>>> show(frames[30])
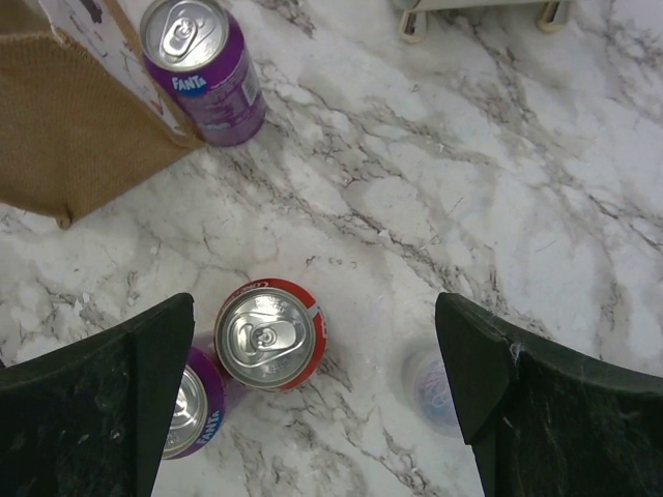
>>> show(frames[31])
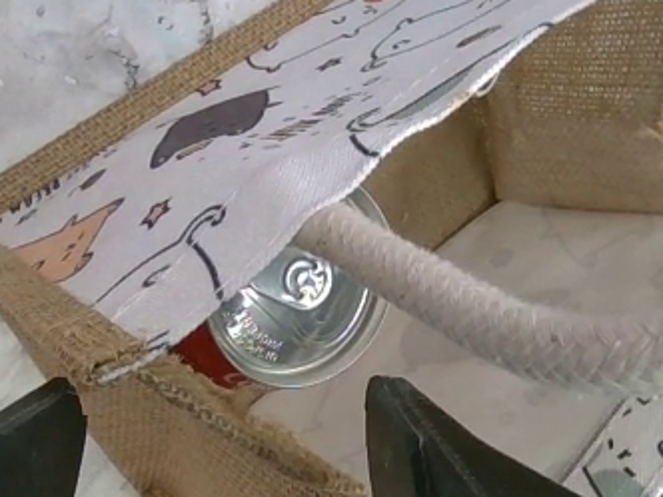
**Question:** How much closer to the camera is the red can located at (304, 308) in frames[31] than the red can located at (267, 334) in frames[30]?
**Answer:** 1.2 inches

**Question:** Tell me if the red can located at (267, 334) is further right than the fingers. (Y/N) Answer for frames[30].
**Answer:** N

